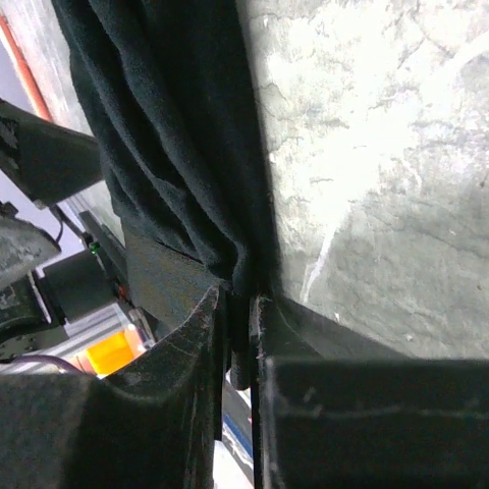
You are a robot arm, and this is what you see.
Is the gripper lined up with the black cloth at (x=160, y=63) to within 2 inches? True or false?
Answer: false
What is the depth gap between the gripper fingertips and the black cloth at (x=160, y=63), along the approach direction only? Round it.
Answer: approx. 3 centimetres
